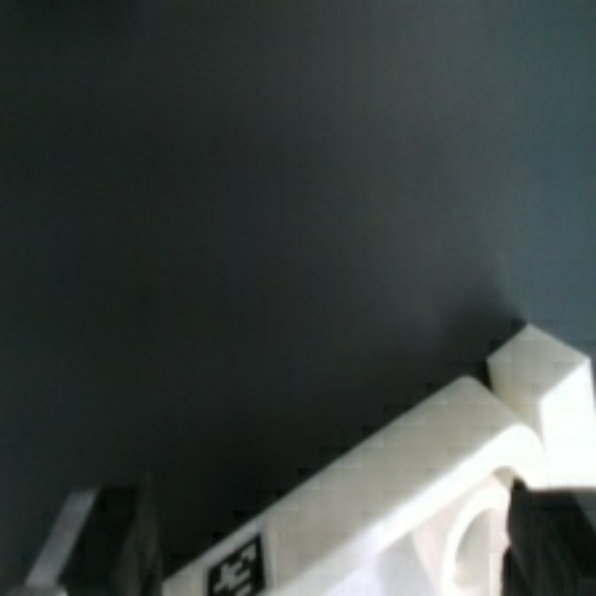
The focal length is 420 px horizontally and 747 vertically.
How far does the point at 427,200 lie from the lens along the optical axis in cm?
16.1

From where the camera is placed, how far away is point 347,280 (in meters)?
0.16

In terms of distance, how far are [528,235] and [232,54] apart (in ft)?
0.40

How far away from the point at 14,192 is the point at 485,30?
167 mm

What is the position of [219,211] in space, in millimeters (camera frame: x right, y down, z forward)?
(-29, -16, 147)

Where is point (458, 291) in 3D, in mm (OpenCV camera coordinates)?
(62, 0, 168)

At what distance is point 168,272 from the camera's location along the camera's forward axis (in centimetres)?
14.6

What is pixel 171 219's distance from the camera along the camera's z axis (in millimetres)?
145

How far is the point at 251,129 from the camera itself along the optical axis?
0.481 ft

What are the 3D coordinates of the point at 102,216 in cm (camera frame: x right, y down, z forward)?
(-6.7, -1.4, 14.0)

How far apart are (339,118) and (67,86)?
0.09 metres

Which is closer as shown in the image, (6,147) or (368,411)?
(6,147)

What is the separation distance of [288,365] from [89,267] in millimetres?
71

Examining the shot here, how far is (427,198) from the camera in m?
0.16

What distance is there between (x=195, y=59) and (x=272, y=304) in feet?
0.18

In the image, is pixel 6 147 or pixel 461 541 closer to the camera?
pixel 6 147

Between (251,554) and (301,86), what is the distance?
9.5 cm

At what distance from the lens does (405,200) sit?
0.16 metres

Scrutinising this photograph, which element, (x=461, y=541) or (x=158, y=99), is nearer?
(x=158, y=99)

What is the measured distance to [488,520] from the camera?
0.526ft

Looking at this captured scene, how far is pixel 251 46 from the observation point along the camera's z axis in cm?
14.4
